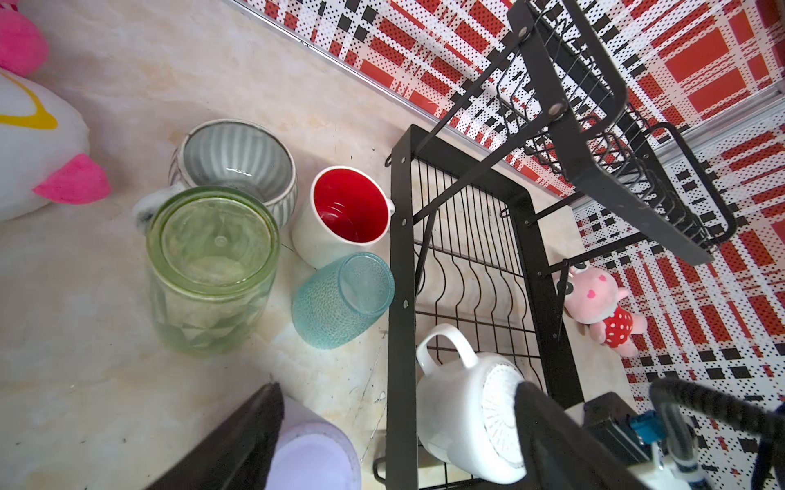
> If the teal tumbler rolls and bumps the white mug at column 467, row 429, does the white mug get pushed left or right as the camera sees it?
Right
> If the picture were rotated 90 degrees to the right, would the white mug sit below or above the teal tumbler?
Below
